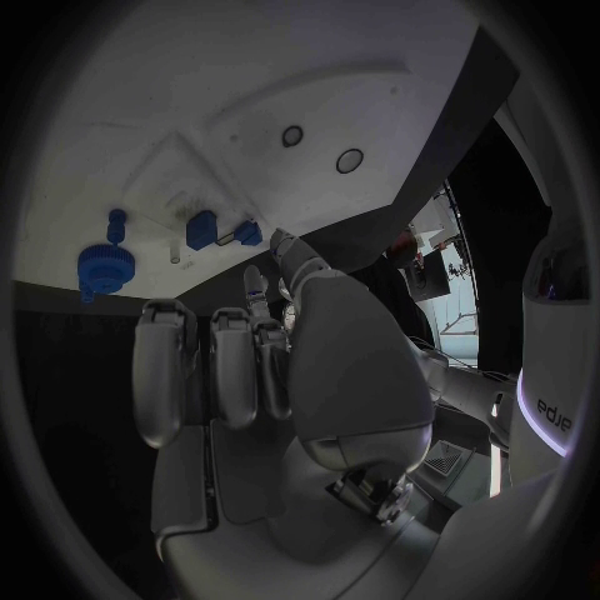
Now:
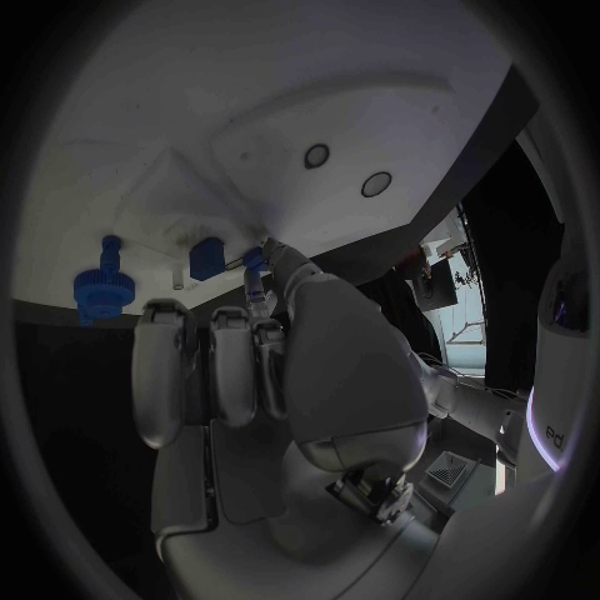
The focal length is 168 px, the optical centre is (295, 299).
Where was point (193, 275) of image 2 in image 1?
[188, 244]
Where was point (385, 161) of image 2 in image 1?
[354, 139]
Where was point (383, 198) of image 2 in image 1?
[358, 174]
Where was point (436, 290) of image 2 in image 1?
[429, 281]
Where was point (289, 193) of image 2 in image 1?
[271, 169]
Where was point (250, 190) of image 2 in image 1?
[238, 167]
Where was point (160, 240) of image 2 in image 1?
[161, 213]
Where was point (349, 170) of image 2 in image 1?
[322, 148]
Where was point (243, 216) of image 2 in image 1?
[233, 191]
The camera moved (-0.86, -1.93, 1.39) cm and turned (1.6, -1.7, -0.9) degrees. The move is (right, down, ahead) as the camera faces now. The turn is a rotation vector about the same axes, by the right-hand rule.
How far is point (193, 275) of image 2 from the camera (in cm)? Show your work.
Match in image 1: (188, 244)
Lens distortion: too large to triangulate
Estimated depth ≈ 10.3 cm
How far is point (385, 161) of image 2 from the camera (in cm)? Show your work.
Match in image 1: (354, 139)
Lens distortion: too large to triangulate
Estimated depth ≈ 8.0 cm
